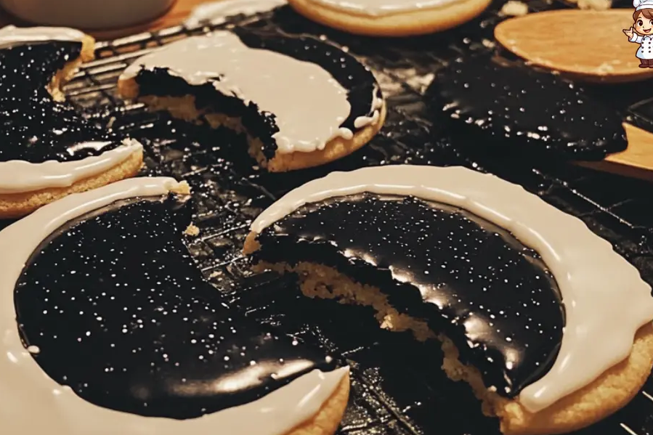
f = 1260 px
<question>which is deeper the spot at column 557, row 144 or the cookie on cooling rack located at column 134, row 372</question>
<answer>spot at column 557, row 144</answer>
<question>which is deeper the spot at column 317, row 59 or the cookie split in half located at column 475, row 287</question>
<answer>spot at column 317, row 59</answer>
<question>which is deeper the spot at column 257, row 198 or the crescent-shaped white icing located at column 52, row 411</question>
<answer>spot at column 257, row 198</answer>
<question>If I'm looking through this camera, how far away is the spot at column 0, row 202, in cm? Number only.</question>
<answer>33.2</answer>
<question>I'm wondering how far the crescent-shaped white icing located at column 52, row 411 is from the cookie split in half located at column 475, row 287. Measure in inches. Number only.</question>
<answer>4.0</answer>
